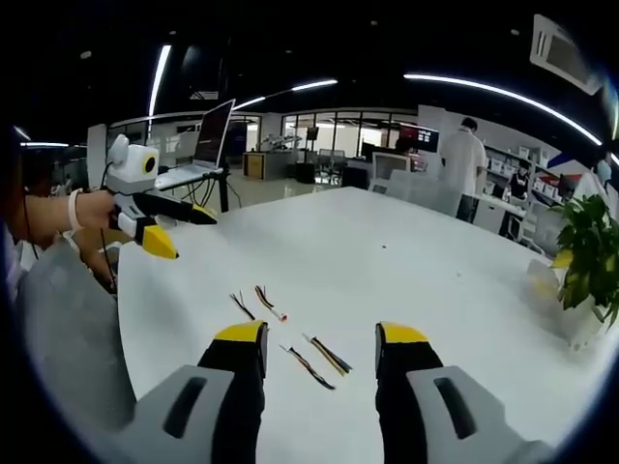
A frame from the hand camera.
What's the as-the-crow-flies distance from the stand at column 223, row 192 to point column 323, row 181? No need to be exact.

15 ft

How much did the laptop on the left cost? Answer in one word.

Unknown

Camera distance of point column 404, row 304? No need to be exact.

1 ft

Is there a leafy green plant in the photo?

Yes, there is a leafy plant on the right side.

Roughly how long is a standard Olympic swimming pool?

About 50 metres

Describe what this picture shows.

A gripper with yellow-tipped fingers faces a white table with short pieces of wire on it, with a second hand-held gripper at the left and an office in the background.

